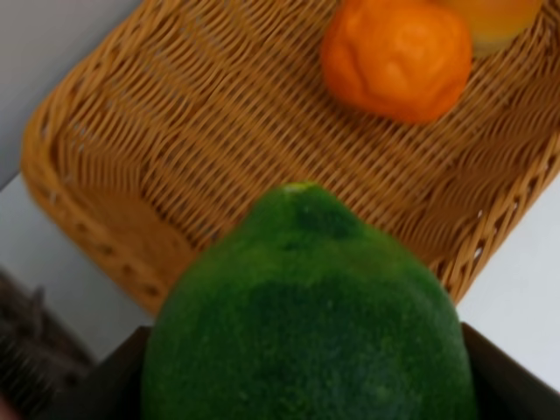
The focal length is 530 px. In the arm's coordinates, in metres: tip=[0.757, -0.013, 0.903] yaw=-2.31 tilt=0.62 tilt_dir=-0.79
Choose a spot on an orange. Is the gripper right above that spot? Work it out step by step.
Orange: pixel (399, 56)
Where the gripper would land: (299, 342)
Offset right in the image: about 0.047 m
Offset up in the image: about 0.110 m
Image right, in the arm's axes = (cos(yaw), sin(yaw)) = (cos(-2.31), sin(-2.31)) = (-0.674, -0.739)
Image up, in the arm's axes = (-sin(yaw), cos(yaw)) = (0.739, -0.674)
Move = offset right * image right + offset up * image up = 0.047 * (-0.674, -0.739) + 0.110 * (0.739, -0.674) = (0.050, -0.109) m
New position = tip + move = (0.757, -0.013) + (0.050, -0.109) = (0.807, -0.122) m
Length of the move = sqrt(0.050^2 + (-0.109)^2) = 0.120 m
Lined up (within 0.02 m)? 0.120 >= 0.02, so no
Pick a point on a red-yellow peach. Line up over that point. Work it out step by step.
Red-yellow peach: pixel (490, 13)
Where the gripper would land: (299, 342)
Offset right in the image: about 0.097 m
Offset up in the image: about 0.144 m
Image right, in the arm's axes = (cos(yaw), sin(yaw)) = (cos(-2.31), sin(-2.31)) = (-0.674, -0.739)
Image up, in the arm's axes = (-sin(yaw), cos(yaw)) = (0.739, -0.674)
Move = offset right * image right + offset up * image up = 0.097 * (-0.674, -0.739) + 0.144 * (0.739, -0.674) = (0.041, -0.169) m
New position = tip + move = (0.757, -0.013) + (0.041, -0.169) = (0.798, -0.182) m
Length of the move = sqrt(0.041^2 + (-0.169)^2) = 0.174 m
Lined up to begin with (within 0.02 m)? 0.174 >= 0.02, so no
